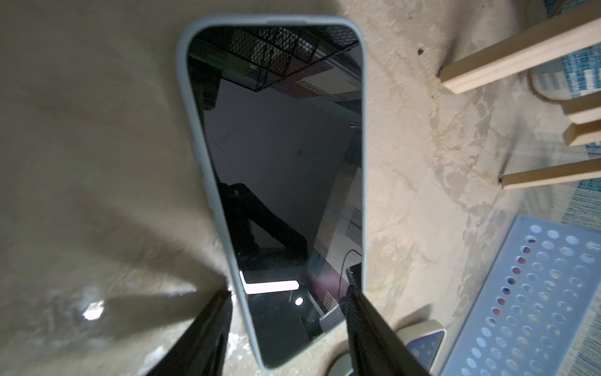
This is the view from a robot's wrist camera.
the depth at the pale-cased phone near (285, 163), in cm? Looks like 8.6 centimeters.
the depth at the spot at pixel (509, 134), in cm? Looks like 21.4 centimeters.
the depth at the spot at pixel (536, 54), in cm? Looks like 10.5 centimeters.
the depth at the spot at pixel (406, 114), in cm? Looks like 12.2 centimeters.
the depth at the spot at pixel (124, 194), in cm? Looks like 6.3 centimeters.
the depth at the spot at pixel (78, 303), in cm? Looks like 6.4 centimeters.
